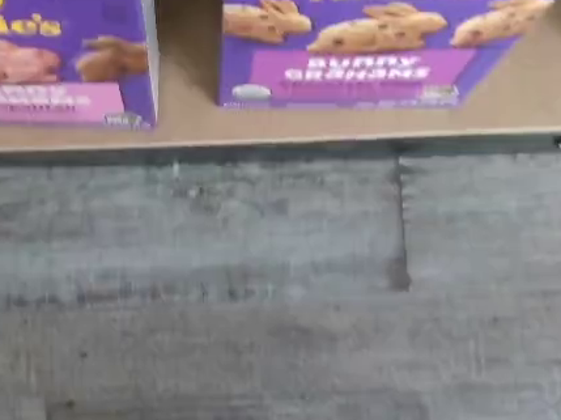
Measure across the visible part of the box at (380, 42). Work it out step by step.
Actual size ≈ 13.5 cm
Edge pixels: (222, 42), (513, 42)
Size in pixels = 513 - 222 = 291 px
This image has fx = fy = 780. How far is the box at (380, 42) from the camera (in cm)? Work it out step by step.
Distance from the camera = focal length · actual size / size in pixels = 780 · 13.5 / 291 = 36.2 cm
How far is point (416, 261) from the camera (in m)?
0.517
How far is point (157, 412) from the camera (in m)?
0.513
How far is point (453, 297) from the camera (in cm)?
51.4
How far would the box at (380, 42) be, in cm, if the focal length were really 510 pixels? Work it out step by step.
Distance from the camera = focal length · actual size / size in pixels = 510 · 13.5 / 291 = 23.7 cm
